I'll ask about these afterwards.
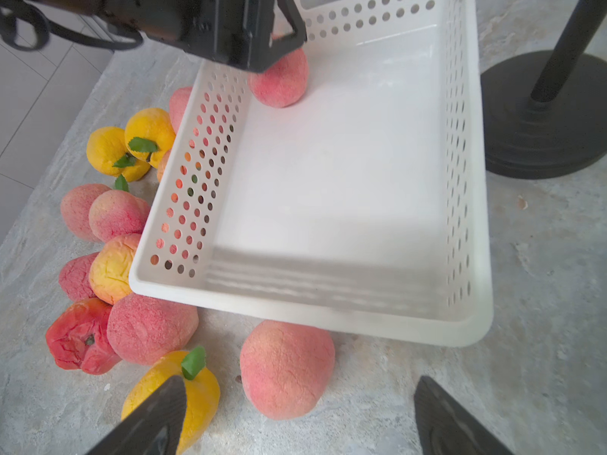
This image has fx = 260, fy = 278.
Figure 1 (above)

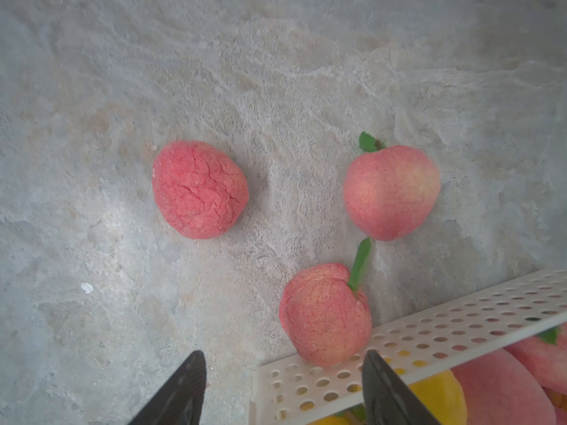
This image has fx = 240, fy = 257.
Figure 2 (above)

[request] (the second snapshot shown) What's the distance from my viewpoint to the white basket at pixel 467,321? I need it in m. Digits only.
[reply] 0.172
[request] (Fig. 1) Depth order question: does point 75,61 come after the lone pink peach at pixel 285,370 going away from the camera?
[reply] Yes.
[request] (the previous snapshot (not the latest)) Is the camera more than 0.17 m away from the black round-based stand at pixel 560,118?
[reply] Yes.
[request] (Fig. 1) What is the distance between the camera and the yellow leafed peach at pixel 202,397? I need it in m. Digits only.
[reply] 0.202
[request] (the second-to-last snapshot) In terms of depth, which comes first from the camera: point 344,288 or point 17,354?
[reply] point 344,288
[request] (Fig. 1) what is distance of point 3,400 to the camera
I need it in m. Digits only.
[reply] 0.326
